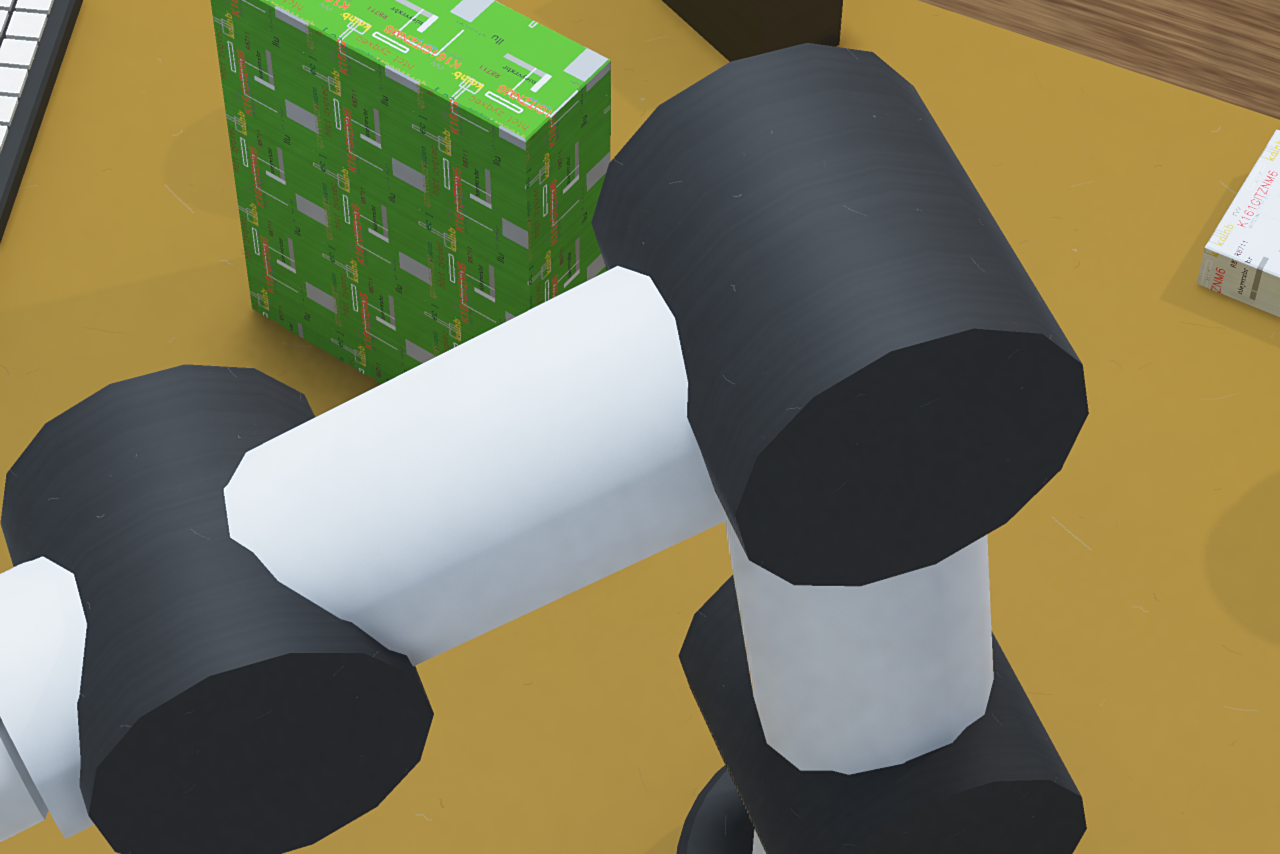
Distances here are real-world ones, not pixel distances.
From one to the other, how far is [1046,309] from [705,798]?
1.215 ft

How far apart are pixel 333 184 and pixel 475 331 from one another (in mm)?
84

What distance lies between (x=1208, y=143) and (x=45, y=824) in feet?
2.07

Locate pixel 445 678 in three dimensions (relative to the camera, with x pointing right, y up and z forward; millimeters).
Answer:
(-79, -103, 1233)

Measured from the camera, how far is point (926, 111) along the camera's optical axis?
892mm

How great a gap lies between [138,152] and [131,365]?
131 millimetres

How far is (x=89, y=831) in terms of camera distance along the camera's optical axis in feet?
3.89

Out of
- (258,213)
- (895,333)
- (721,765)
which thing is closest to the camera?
(895,333)

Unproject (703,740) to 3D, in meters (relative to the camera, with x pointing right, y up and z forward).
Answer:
(0.026, -0.126, 1.215)

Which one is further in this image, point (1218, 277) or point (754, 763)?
point (1218, 277)

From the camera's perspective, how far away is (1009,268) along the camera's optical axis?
32.99 inches

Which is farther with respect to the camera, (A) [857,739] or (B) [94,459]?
(A) [857,739]

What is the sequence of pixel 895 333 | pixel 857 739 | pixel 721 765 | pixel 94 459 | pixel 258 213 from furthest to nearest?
pixel 258 213, pixel 721 765, pixel 857 739, pixel 94 459, pixel 895 333

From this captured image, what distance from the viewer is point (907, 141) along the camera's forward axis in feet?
2.81

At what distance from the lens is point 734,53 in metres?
1.45

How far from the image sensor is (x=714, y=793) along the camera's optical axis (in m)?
1.16

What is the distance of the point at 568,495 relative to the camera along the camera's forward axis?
863mm

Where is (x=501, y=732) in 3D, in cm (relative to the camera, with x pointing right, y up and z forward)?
(-5.6, -12.3, 121.6)

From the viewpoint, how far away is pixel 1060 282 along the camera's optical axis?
137.3 centimetres

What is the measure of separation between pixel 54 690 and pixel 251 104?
0.41m

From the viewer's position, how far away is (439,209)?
1.21 m

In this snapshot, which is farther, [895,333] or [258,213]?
[258,213]

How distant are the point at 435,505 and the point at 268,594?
57mm
